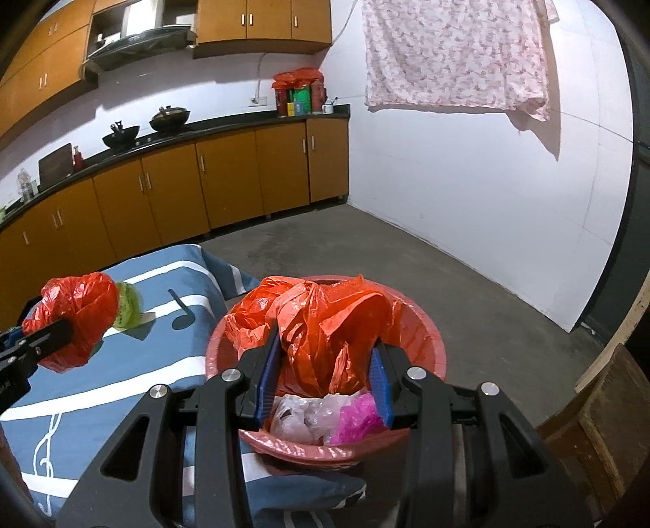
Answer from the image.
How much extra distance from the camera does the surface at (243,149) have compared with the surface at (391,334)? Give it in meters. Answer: Approximately 1.37m.
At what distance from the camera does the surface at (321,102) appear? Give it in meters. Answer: 1.80m from the camera.
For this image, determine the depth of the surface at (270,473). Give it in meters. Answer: 0.16m or so.
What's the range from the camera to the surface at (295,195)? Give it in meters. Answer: The depth is 1.83m.
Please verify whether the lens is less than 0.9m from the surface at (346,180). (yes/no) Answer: No.
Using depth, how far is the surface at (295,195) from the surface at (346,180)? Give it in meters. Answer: Approximately 0.46m.
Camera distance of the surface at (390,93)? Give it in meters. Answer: Looks like 1.26m.
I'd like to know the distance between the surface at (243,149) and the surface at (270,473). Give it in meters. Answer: ~1.68m
